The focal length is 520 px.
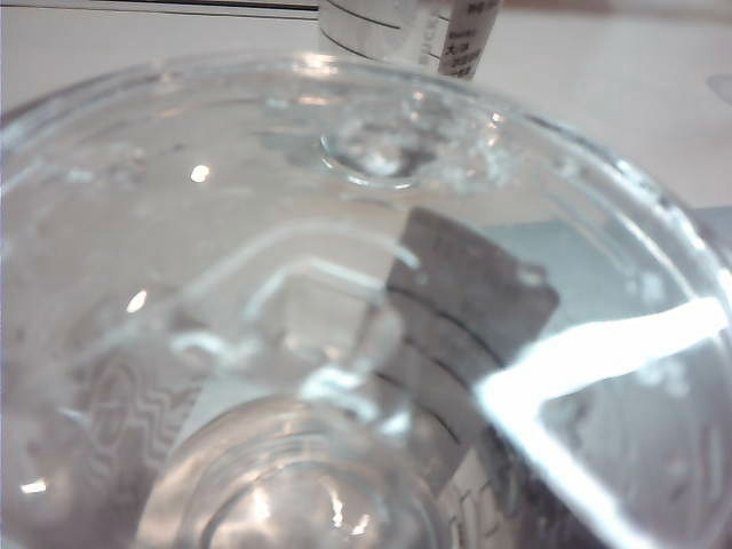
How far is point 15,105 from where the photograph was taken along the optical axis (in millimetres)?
258

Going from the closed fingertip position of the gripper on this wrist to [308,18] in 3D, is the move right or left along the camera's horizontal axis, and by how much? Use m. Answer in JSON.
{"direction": "left", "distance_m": 0.044}

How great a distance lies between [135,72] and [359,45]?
0.151 metres

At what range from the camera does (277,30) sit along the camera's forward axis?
15.25 inches

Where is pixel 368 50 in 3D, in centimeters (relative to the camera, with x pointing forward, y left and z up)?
(20.8, 0.3, 9.0)

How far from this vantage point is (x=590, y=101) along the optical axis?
388mm

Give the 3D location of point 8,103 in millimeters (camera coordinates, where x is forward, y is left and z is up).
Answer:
(259, 183, 86)

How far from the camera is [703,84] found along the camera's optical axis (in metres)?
0.462

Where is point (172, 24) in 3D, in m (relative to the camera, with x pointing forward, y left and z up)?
(0.363, 0.141, 0.175)

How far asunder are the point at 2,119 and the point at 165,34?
13.9 centimetres

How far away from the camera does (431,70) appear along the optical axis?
21.1 cm

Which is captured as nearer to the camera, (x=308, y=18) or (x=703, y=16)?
(x=308, y=18)

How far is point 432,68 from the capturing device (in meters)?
0.210

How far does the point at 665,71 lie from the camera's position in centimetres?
46.8

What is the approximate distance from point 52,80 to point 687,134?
1.338ft

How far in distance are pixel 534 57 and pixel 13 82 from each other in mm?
372

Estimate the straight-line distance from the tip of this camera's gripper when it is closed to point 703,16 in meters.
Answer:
0.799

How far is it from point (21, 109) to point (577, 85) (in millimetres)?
370

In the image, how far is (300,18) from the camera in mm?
411

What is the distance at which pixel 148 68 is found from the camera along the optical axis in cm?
29.3

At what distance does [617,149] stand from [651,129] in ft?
0.189
